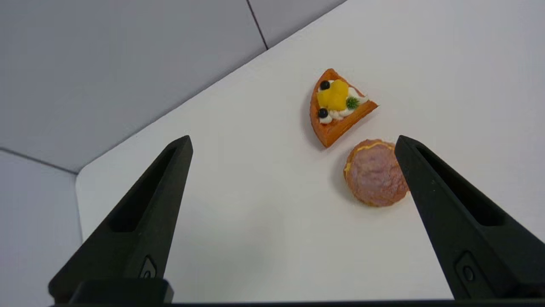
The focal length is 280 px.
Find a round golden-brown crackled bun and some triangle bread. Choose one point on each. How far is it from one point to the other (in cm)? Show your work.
Round golden-brown crackled bun: at (374, 173), depth ≈ 28.3 cm
Triangle bread: at (336, 108), depth ≈ 33.4 cm
Difference in the image plane ≈ 8.1 cm
Depth difference = 33.4 - 28.3 = 5.1 cm
Total distance = √(difference in the image plane² + depth difference²) = √(8.1² + 5.1²) = 9.6 cm
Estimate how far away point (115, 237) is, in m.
0.07
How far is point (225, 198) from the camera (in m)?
0.38
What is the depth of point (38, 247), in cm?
35.8
